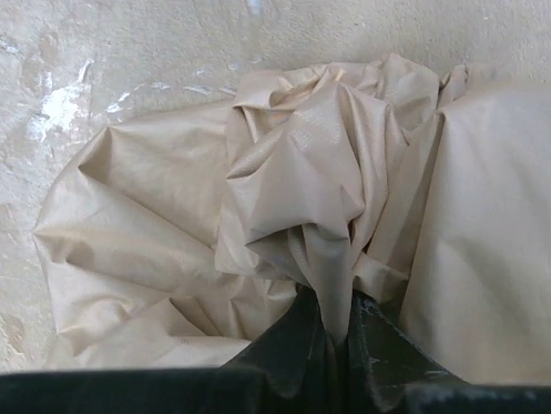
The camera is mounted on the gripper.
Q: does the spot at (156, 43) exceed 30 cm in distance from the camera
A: no
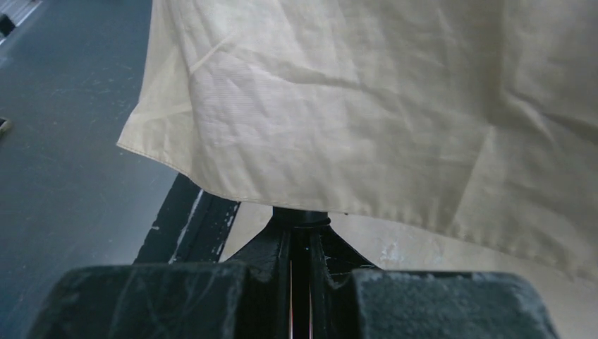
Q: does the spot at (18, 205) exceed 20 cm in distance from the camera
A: yes
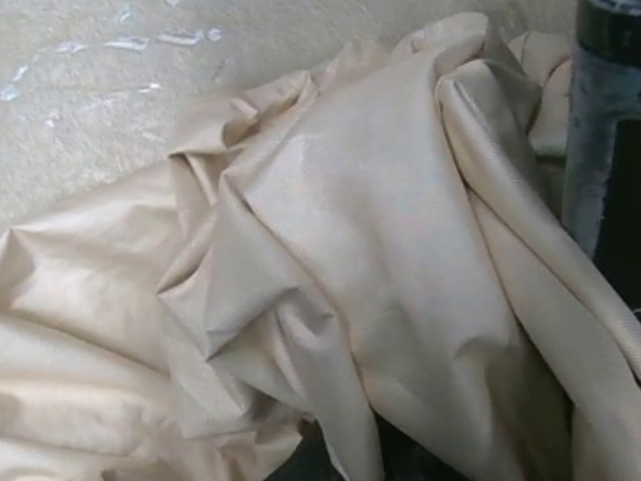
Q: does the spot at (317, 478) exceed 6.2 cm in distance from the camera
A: yes
